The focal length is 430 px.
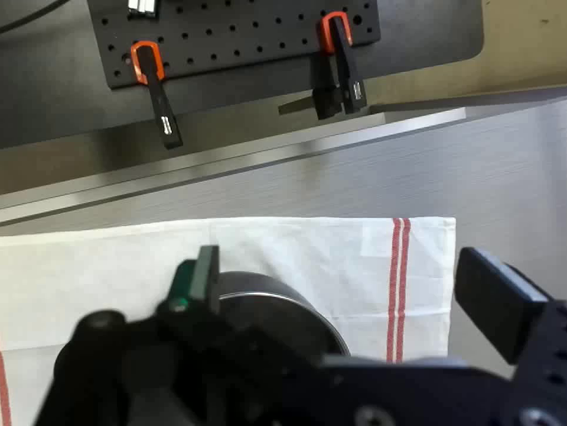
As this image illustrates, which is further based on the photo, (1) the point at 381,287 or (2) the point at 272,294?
(1) the point at 381,287

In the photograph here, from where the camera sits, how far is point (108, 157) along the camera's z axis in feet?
4.473

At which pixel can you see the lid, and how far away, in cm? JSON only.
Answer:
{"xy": [283, 322], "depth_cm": 45.7}

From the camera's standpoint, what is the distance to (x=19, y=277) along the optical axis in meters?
0.497

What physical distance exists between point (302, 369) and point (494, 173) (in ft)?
1.954

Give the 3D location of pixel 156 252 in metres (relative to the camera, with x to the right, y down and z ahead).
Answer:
(-0.158, 0.049, 0.526)

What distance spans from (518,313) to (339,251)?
444 mm

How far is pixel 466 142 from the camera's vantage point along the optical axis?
58.9 centimetres

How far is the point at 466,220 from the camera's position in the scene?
1.992 ft

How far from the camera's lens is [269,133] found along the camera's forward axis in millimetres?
1471

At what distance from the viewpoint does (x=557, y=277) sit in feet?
2.182

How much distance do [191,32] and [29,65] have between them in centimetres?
17.5

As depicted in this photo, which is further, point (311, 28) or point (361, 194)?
point (361, 194)

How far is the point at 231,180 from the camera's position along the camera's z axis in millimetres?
534

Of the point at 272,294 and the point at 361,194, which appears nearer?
the point at 272,294

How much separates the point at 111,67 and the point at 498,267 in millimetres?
440

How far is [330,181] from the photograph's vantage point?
0.561 metres

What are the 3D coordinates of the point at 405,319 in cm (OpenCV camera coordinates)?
(16.7, 14.6, 61.0)
